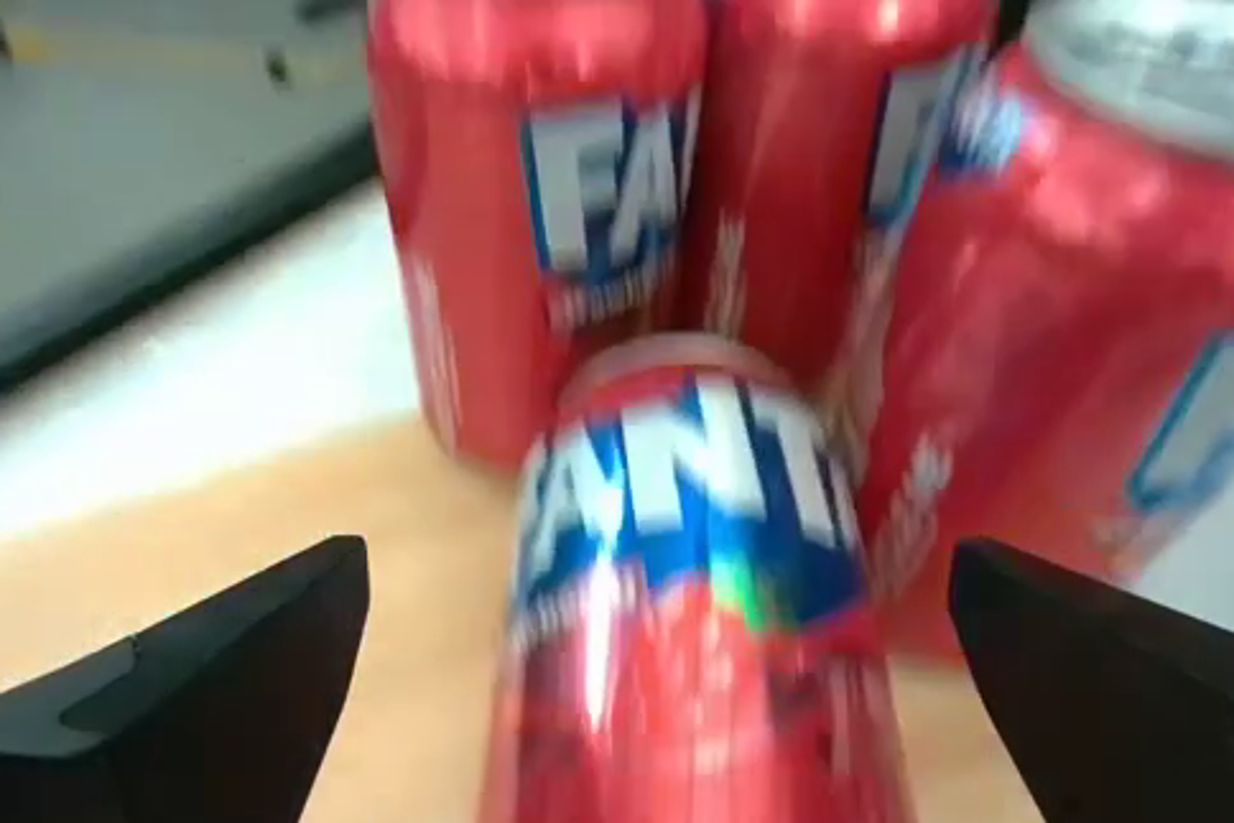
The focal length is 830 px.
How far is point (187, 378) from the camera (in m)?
0.298
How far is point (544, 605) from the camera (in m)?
0.129
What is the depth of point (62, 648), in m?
0.176
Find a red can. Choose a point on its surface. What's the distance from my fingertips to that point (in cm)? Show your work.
Where the fingertips would meet: at (655, 570), depth ≈ 11.0 cm
Red can: at (534, 52), depth ≈ 13.3 cm
Ahead = object depth - fingertip depth = 13.3 - 11.0 = 2.3 cm
Right of the fingertips ≈ -1.7 cm
Down from the fingertips ≈ -7.9 cm
Distance = √(ahead² + right² + down²) = √(2.3² + (-1.7)² + (-7.9)²) = 8.4 cm
